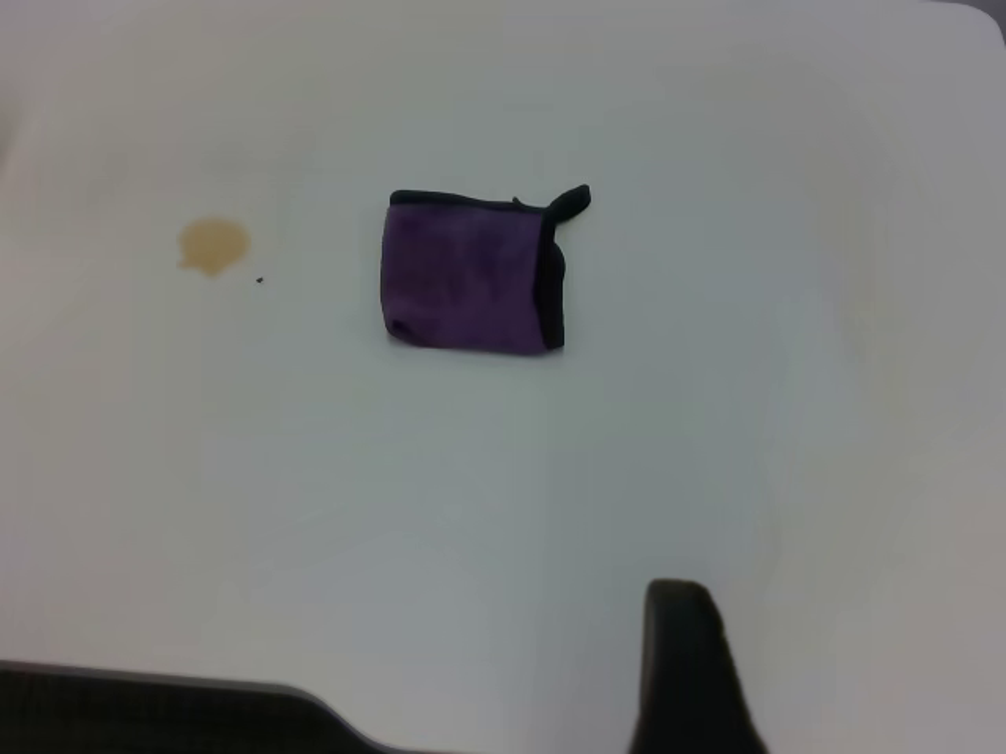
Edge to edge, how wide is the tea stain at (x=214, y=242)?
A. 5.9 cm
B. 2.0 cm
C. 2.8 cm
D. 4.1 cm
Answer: D
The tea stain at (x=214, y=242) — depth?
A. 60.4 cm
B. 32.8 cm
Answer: A
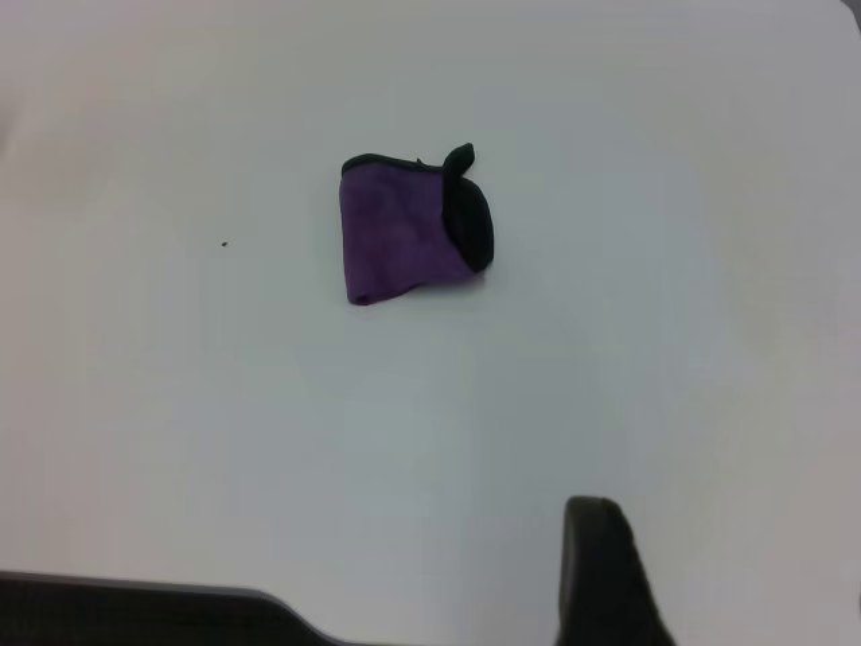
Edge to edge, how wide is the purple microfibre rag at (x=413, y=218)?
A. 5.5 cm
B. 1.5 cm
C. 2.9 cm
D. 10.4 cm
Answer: D
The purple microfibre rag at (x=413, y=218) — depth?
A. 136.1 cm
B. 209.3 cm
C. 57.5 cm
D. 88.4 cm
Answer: C
